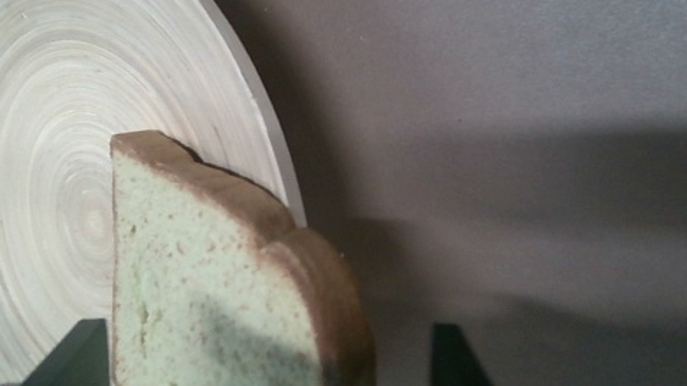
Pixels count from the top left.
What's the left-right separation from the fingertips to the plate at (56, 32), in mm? 111mm to the left, more or less.
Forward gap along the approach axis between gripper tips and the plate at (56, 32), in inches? Estimated 4.6in.
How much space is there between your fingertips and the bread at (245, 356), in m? Roughly 0.011m.
